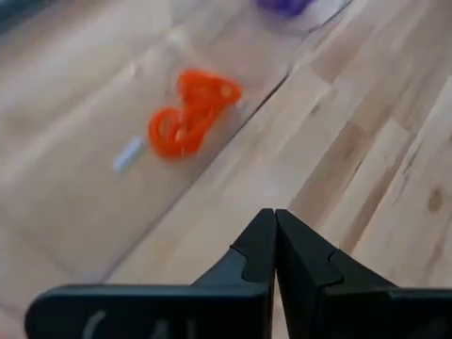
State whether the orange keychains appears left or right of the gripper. Left.
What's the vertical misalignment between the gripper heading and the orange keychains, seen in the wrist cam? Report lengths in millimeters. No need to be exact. Up by 7 mm.
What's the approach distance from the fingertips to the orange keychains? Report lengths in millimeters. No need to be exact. 217 mm.
